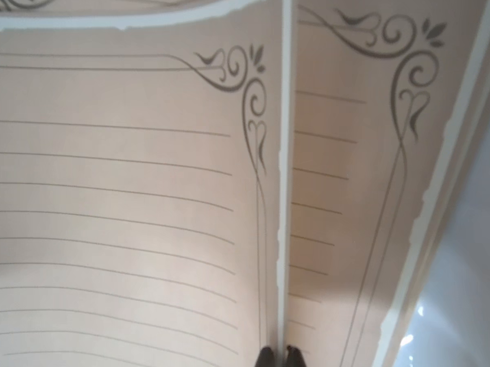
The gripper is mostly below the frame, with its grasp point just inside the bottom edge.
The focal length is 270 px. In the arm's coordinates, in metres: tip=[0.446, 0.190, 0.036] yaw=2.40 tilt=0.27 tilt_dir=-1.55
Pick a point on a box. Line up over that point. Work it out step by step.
Box: pixel (409, 338)
Spot straight below the gripper: (286, 333)
Error right in the picture ≈ 0.047 m
Error up in the picture ≈ -0.001 m
Picture right, in the arm's axes = (cos(yaw), sin(yaw)) = (cos(2.40), sin(2.40)) = (-0.737, 0.675)
Picture up, in the arm's axes = (-sin(yaw), cos(yaw)) = (-0.675, -0.737)
Move = error right × picture right + error up × picture up = 0.047 × (-0.737, 0.675) + (-0.001) × (-0.675, -0.737) = (-0.034, 0.032) m
Goal = tip + move = (0.446, 0.190) + (-0.034, 0.032) = (0.412, 0.222) m
Distance to move = √((-0.034)² + 0.032²) = 0.047 m
Lined up to begin with (within 0.02 m)? 0.047 ≥ 0.02, so no
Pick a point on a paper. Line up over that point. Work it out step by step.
Paper: pixel (107, 219)
Spot straight below the gripper: (286, 333)
Error right in the picture ≈ -0.075 m
Error up in the picture ≈ 0.038 m
Picture right, in the arm's axes = (cos(yaw), sin(yaw)) = (cos(2.40), sin(2.40)) = (-0.737, 0.675)
Picture up, in the arm's axes = (-sin(yaw), cos(yaw)) = (-0.675, -0.737)
Move = error right × picture right + error up × picture up = -0.075 × (-0.737, 0.675) + 0.038 × (-0.675, -0.737) = (0.030, -0.079) m
Goal = tip + move = (0.446, 0.190) + (0.030, -0.079) = (0.476, 0.111) m
Distance to move = √(0.030² + (-0.079)²) = 0.085 m
Lined up to begin with (within 0.02 m)? 0.085 ≥ 0.02, so no
